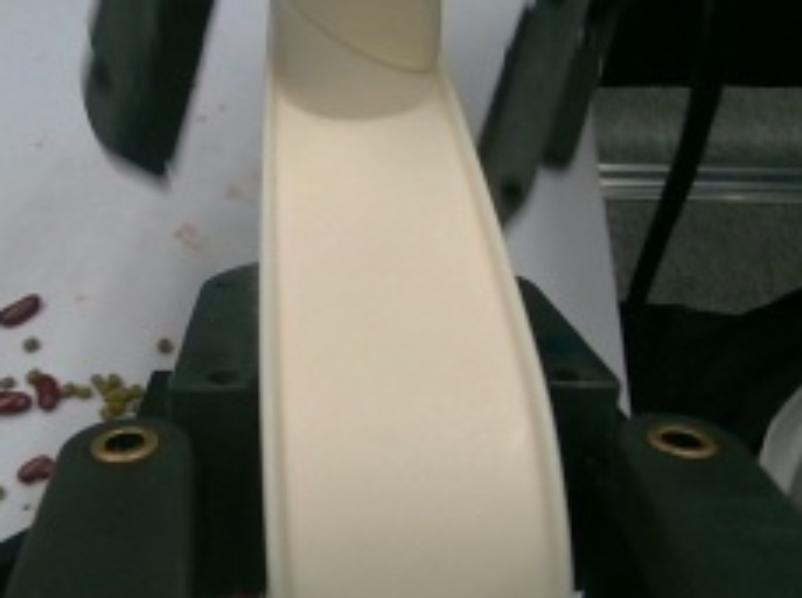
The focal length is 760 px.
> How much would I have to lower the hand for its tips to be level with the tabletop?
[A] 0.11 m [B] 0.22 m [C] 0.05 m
[A] 0.11 m
